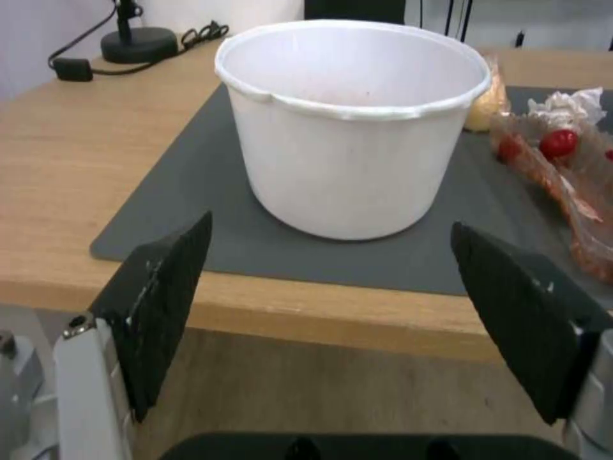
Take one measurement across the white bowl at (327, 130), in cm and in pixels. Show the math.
Physical size ≈ 16.9 cm
Edges: (237, 130), (460, 130)
Size in pixels = 460 - 237 = 223 px
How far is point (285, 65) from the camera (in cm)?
34.9
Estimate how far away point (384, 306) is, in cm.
21.3
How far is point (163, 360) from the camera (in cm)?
8.9
